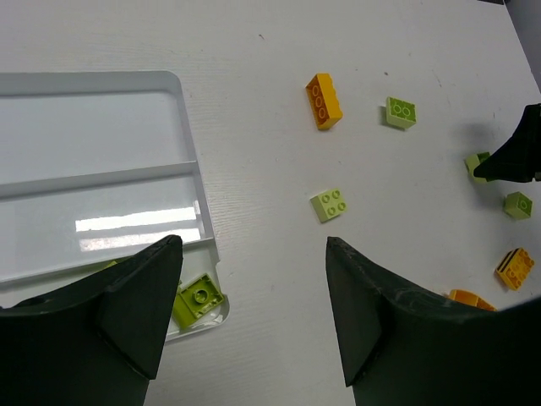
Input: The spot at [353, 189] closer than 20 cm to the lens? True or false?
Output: false
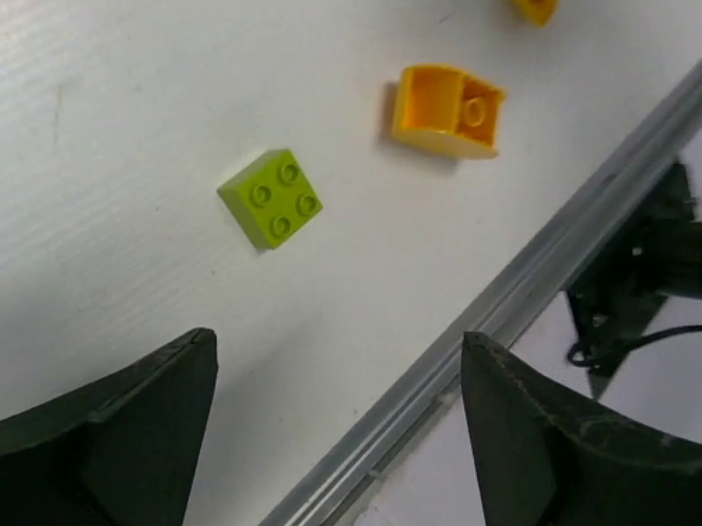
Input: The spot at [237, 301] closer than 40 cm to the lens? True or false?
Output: true
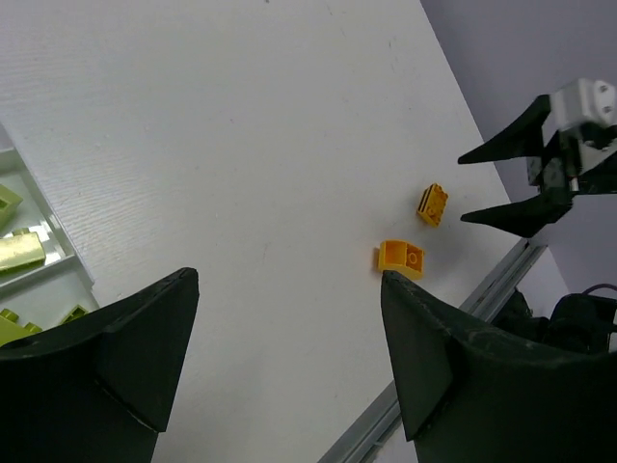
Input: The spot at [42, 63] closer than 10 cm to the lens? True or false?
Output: false
